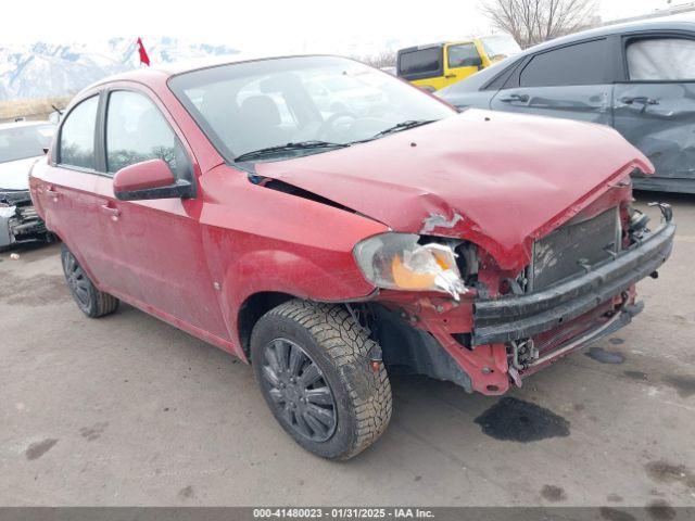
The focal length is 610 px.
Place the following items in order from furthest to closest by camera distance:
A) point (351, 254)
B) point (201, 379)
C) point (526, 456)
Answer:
1. point (201, 379)
2. point (526, 456)
3. point (351, 254)

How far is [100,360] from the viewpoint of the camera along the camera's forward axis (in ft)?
13.8

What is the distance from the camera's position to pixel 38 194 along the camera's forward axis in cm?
476

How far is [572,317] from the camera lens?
8.05 feet

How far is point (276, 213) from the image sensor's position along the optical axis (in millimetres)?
2525

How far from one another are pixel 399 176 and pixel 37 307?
428 cm

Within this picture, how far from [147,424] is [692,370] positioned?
2854 mm

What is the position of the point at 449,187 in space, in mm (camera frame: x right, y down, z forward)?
(390, -282, 2359)

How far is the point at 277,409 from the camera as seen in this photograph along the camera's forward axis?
294 cm

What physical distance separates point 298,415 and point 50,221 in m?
2.98

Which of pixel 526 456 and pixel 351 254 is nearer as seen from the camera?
pixel 351 254

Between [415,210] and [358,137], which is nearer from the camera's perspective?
[415,210]

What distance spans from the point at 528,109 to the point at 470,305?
4502 millimetres

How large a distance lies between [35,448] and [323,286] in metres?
2.00

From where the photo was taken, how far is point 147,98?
3332 mm

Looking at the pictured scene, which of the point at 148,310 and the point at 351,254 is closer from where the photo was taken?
the point at 351,254

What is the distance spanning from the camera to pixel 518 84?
6430 mm

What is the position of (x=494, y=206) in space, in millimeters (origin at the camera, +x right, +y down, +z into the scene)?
(553, -202, 2309)

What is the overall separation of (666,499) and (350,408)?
48.7 inches

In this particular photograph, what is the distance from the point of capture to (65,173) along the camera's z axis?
4238mm

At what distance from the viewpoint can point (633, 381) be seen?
3084mm

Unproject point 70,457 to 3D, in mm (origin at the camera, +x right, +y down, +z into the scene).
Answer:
(-1409, 1001, 3119)

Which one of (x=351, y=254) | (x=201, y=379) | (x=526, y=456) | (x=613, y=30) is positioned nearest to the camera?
(x=351, y=254)
